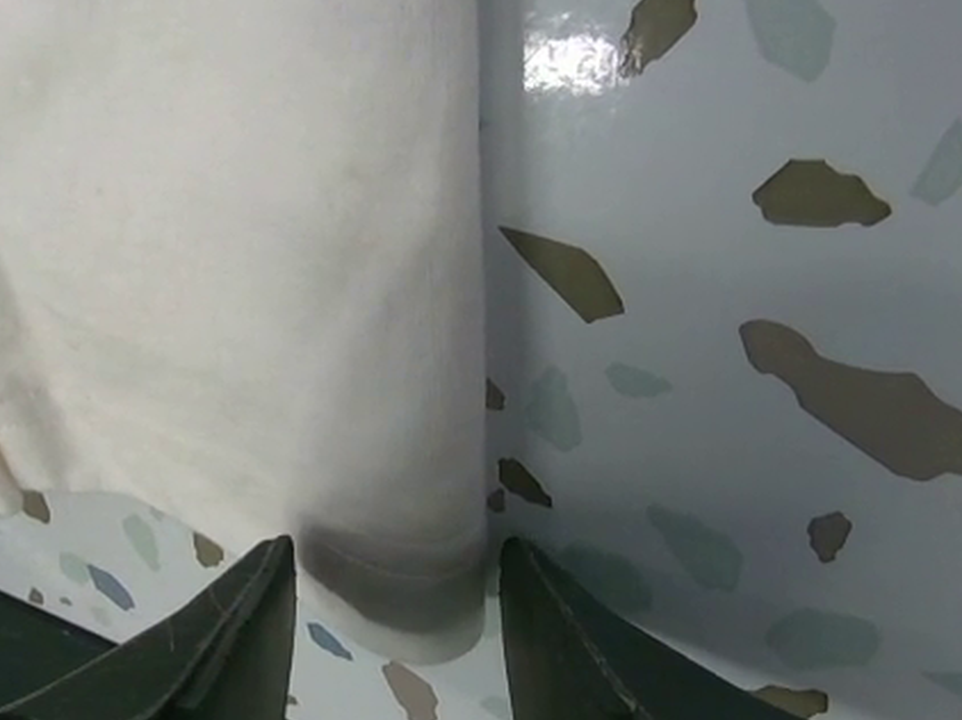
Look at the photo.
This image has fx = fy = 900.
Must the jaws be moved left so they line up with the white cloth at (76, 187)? Yes
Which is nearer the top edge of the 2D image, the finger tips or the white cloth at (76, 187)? The white cloth at (76, 187) is nearer the top of the 2D image than the finger tips.
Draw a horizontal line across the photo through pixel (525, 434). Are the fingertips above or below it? In the photo, the fingertips are below pixel (525, 434).
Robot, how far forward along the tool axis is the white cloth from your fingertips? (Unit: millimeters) Estimated 41 millimeters.
